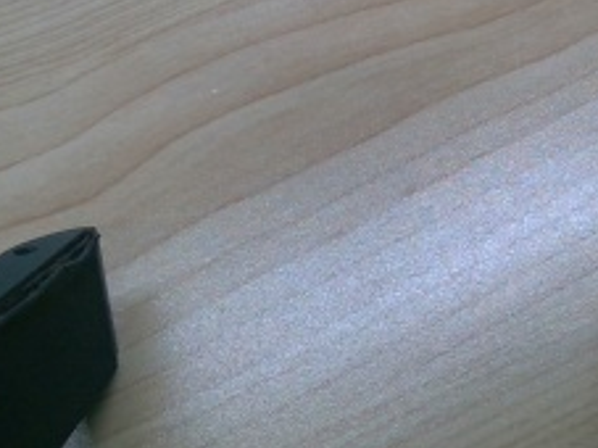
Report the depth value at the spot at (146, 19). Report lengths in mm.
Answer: 132
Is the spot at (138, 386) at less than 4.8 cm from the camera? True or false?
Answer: false
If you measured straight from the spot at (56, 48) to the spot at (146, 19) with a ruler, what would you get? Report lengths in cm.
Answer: 2.0
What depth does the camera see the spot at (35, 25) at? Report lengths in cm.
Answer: 13.3
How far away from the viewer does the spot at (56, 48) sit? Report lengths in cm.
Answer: 13.0
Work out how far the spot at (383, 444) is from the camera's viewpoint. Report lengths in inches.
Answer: 3.5
